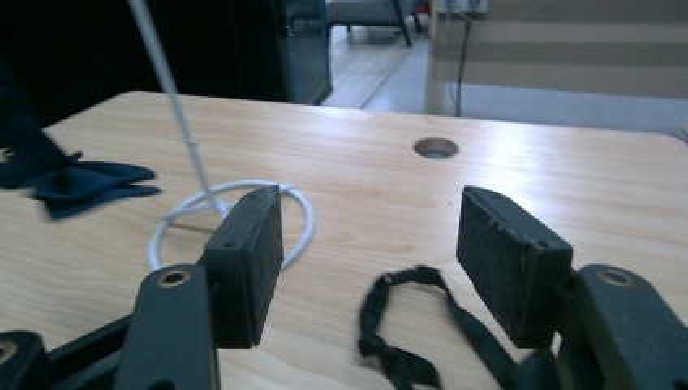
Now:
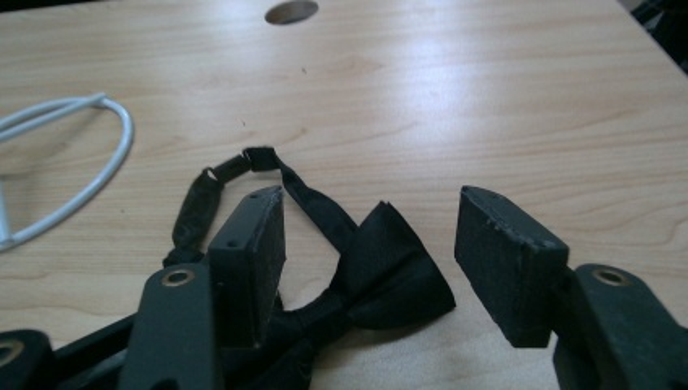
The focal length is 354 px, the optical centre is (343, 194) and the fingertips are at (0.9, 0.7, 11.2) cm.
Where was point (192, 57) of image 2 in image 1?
[355, 168]
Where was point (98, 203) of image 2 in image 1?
[290, 275]
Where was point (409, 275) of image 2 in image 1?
out of view
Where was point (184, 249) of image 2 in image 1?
[371, 334]
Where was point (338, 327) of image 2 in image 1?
out of view
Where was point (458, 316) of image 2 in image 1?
out of view
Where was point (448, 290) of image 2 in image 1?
out of view
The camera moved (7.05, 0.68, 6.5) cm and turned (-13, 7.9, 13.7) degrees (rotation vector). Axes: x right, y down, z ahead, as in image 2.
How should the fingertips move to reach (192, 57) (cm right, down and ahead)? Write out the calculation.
Same point in image 1: (355, 168)
Lens distortion: small
Corrected for the turn = (355, 168) rotated by (13, -7.9, -13.7) degrees = (289, 88)
Shift in x = 289 - 192 = 97 px
Pixels from centre = 289 - 343 = -54 px
Depth = (focal length · move right - pixels from centre · move ahead) / shift = (354 · 7.05 - (-54) · 6.5) / 97 = (2495.7 - (-351)) / 97 = 2846.7 / 97 = 29.3 cm
Right of the camera = (x - centre x) · depth / focal length = (192 - 343) · 29.3 / 354 = -12.5 cm
Down from the camera = (y - centre y) · depth / focal length = (57 - 194) · 29.3 / 354 = -11.3 cm
Offset = (right, down, depth) - fingertips = (-12.5, -11.3, 29.3) - (0.9, 0.7, 11.2) = (-13.4, -12.0, 18.1) cm
Would the fingertips close on that exact spot? no
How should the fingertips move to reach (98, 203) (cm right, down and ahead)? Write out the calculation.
Same point in image 1: (290, 275)
Lens distortion: small
Corrected for the turn = (290, 275) rotated by (13, -7.9, -13.7) degrees = (253, 211)
Shift in x = 253 - 98 = 155 px
Pixels from centre = 253 - 343 = -90 px
Depth = (focal length · move right - pixels from centre · move ahead) / shift = (354 · 7.05 - (-90) · 6.5) / 155 = (2495.7 - (-585)) / 155 = 3080.7 / 155 = 19.9 cm
Right of the camera = (x - centre x) · depth / focal length = (98 - 343) · 19.9 / 354 = -13.8 cm
Down from the camera = (y - centre y) · depth / focal length = (203 - 194) · 19.9 / 354 = 0.5 cm
Offset = (right, down, depth) - fingertips = (-13.8, 0.5, 19.9) - (0.9, 0.7, 11.2) = (-14.7, -0.2, 8.7) cm
Would the fingertips close on that exact spot? no
